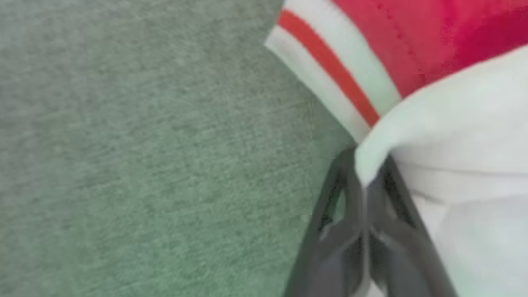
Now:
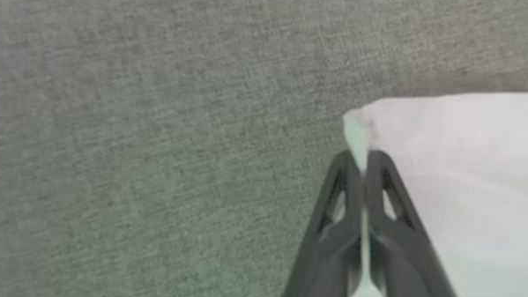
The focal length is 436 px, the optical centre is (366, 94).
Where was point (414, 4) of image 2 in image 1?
out of view
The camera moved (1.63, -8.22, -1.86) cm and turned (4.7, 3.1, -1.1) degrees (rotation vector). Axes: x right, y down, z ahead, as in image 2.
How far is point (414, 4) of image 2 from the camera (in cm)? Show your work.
Match in image 1: out of view, so can't triangulate
Depth by eye ≈ 14.7 cm
